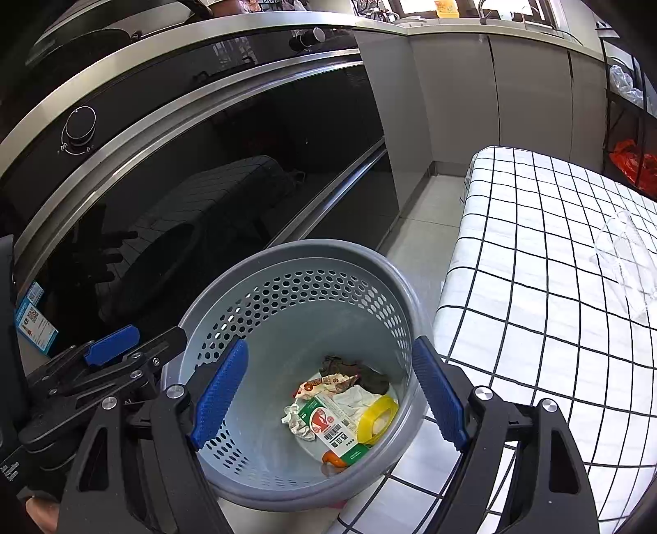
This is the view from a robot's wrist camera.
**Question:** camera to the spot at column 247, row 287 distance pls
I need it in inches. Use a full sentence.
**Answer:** The distance from the camera to the spot at column 247, row 287 is 12.0 inches.

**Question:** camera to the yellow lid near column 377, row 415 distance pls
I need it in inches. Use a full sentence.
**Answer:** The distance from the camera to the yellow lid near column 377, row 415 is 12.9 inches.

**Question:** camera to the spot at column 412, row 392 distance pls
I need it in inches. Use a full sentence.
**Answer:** The distance from the camera to the spot at column 412, row 392 is 5.6 inches.

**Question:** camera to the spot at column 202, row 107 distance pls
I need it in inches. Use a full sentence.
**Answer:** The distance from the camera to the spot at column 202, row 107 is 10.4 inches.

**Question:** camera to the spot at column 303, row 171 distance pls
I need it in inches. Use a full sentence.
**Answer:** The distance from the camera to the spot at column 303, row 171 is 18.1 inches.

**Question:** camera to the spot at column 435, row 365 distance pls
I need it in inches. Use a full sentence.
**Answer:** The distance from the camera to the spot at column 435, row 365 is 3.6 inches.

